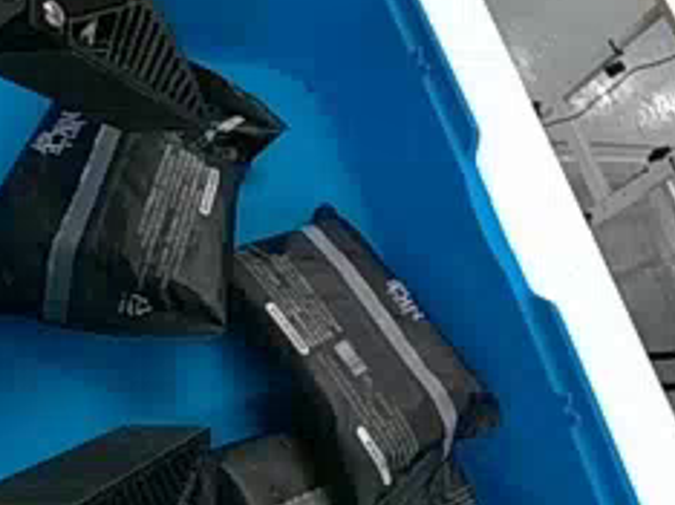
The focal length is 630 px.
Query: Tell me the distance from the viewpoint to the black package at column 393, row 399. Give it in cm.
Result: 24.0
